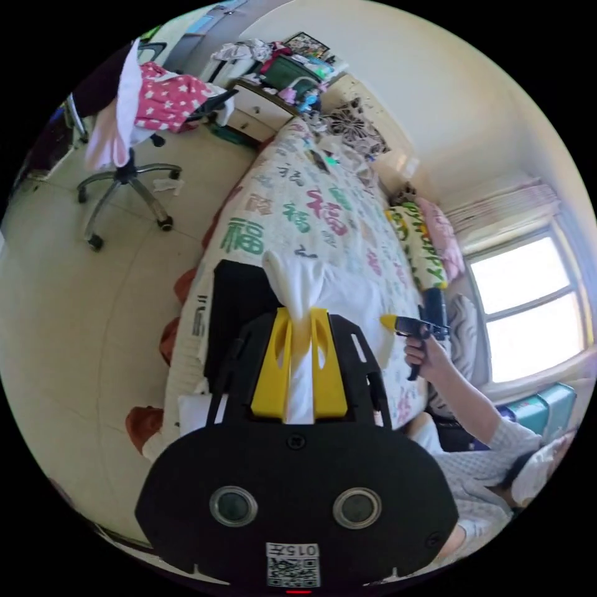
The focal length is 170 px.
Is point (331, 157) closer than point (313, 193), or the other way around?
point (313, 193)

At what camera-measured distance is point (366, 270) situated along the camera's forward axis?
68.6 cm

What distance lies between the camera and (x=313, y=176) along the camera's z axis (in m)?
0.656

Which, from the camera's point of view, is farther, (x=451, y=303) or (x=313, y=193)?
(x=451, y=303)

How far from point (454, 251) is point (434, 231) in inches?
10.64

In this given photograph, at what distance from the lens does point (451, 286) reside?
1397mm

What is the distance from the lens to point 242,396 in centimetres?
6.4

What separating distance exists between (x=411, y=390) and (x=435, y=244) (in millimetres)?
1279

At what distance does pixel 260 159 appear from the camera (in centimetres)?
49.7

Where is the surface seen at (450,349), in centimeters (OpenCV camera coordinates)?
(110.6, 33.2, 99.0)

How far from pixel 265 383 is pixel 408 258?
5.409ft

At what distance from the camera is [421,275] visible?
1253mm

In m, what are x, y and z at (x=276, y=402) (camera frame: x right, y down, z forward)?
(-0.010, 0.039, 0.063)

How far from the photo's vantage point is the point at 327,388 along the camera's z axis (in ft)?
0.226

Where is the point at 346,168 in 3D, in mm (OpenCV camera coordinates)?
(324, -986, 1007)

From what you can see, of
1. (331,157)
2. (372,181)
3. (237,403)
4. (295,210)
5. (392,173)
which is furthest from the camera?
(392,173)

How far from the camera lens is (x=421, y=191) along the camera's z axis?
1.586 meters

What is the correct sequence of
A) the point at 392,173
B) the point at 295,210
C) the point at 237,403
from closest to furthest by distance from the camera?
the point at 237,403
the point at 295,210
the point at 392,173

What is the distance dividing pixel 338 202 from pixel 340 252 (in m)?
0.325

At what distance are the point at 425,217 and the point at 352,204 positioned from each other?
1154mm

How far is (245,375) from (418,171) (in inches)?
97.22

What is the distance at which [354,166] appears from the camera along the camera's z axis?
102.8 centimetres
